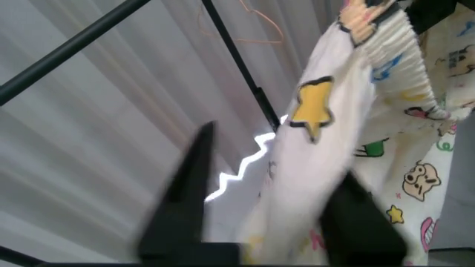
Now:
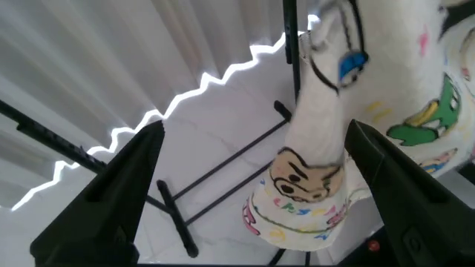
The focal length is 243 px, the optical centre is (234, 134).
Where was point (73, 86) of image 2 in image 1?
[105, 219]
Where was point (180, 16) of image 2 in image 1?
[185, 134]
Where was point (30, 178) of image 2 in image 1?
out of view
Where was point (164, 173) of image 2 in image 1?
out of view
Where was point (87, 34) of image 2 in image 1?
[112, 173]
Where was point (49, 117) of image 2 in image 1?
[87, 254]
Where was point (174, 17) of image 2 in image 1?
[179, 137]
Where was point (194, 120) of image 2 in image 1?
[219, 219]
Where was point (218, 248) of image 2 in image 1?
out of view
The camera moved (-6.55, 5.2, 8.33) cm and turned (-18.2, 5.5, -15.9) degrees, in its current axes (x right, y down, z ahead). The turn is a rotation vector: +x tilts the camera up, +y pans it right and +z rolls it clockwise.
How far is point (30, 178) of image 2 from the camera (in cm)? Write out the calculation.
In image 1: out of view, so can't triangulate
Depth ~ 115.1 cm
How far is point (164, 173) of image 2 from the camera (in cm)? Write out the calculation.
In image 1: out of view, so can't triangulate
Depth ~ 117.4 cm
